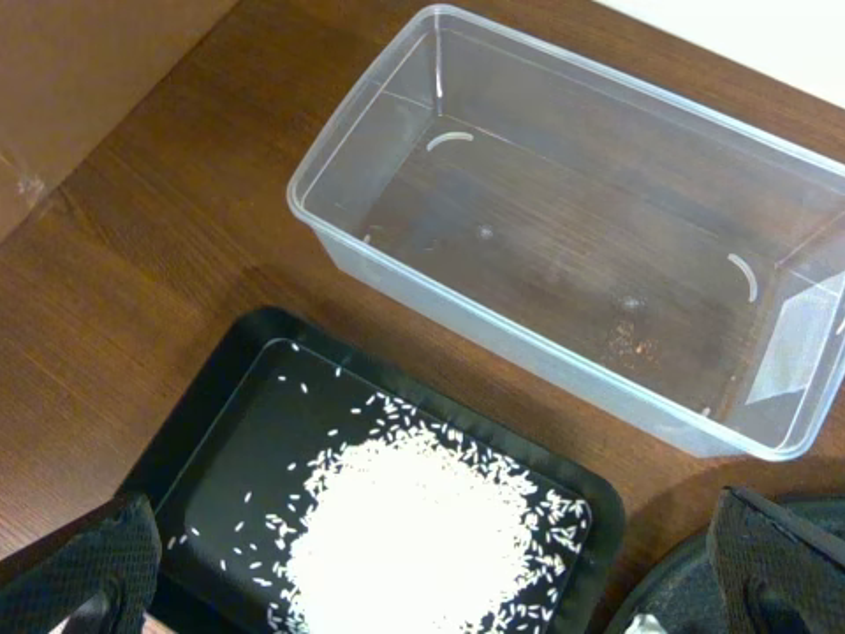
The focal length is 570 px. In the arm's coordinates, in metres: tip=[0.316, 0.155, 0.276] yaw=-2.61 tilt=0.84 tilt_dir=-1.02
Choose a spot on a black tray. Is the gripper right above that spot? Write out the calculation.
Black tray: pixel (247, 425)
Spot straight below the gripper: (447, 539)
Gap right in the image ≈ -0.135 m
Gap up in the image ≈ 0.072 m
Image right, in the arm's axes = (cos(yaw), sin(yaw)) = (cos(-2.61), sin(-2.61)) = (-0.862, -0.507)
Image up, in the arm's axes = (-sin(yaw), cos(yaw)) = (0.507, -0.862)
Move = gap right * image right + gap up * image up = -0.135 * (-0.862, -0.507) + 0.072 * (0.507, -0.862) = (0.153, 0.006) m
Target = tip + move = (0.316, 0.155) + (0.153, 0.006) = (0.469, 0.161) m
Distance to move = sqrt(0.153^2 + 0.006^2) = 0.153 m
Lined up (within 0.02 m)? 0.153 >= 0.02, so no
